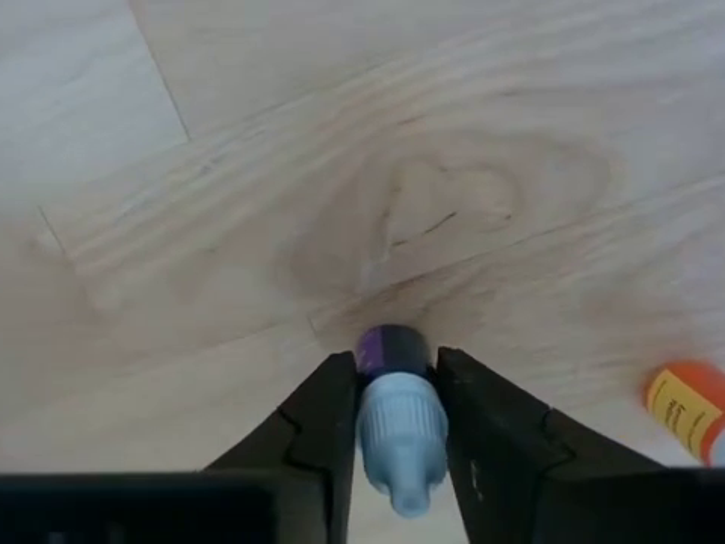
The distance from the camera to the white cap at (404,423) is 8.3 cm.
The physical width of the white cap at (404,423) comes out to 1.4 cm.
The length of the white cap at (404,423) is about 2.4 cm.
